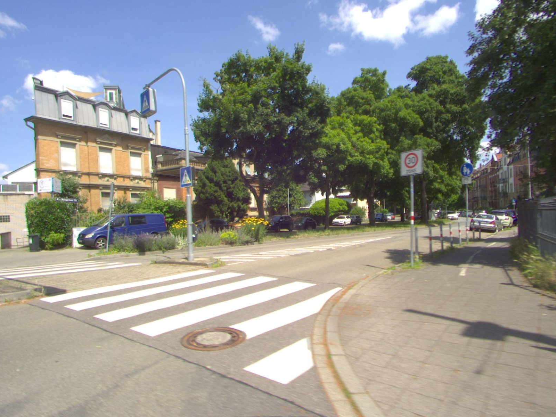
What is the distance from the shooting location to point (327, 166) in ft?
80.2

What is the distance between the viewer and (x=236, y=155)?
2120 cm

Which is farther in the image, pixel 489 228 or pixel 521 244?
pixel 489 228

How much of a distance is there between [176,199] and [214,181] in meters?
6.19

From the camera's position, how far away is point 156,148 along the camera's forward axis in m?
34.9

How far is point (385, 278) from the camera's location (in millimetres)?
7642

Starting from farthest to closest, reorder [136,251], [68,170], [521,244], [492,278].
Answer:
1. [68,170]
2. [136,251]
3. [521,244]
4. [492,278]

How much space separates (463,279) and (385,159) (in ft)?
66.4

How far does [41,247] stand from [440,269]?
63.5 feet

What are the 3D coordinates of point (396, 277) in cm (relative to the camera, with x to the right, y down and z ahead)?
(267, 149, 767)

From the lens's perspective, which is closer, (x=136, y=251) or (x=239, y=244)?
(x=136, y=251)

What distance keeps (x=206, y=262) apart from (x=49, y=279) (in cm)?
392

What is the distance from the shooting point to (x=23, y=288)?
21.5 ft

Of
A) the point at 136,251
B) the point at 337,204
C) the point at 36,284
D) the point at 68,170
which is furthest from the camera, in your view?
the point at 337,204

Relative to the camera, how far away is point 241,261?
11.1 metres

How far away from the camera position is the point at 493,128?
35.0 feet

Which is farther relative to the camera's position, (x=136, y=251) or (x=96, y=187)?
(x=96, y=187)

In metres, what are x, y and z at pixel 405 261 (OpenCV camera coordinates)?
(4.15, 1.66, 11.16)

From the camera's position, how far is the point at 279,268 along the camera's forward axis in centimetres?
948

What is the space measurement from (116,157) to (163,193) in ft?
16.0

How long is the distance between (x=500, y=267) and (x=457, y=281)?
2.16 m

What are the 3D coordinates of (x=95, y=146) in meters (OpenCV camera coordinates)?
(-13.29, -4.35, 24.84)

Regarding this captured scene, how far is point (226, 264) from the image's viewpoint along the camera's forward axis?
33.7ft
